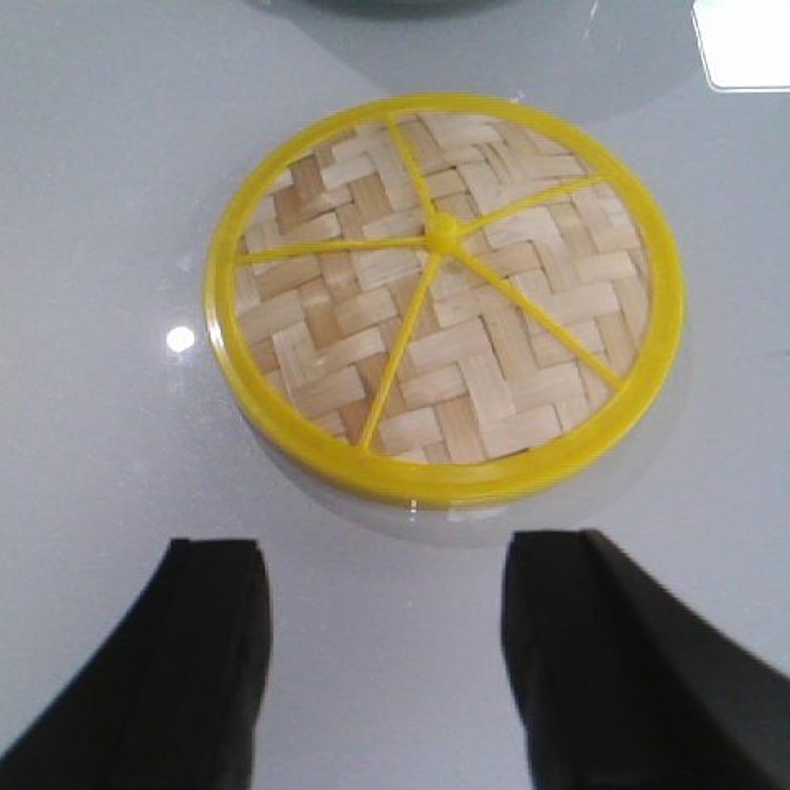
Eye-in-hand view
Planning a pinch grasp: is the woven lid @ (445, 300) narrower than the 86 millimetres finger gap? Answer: Nope
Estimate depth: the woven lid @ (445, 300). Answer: 349 millimetres
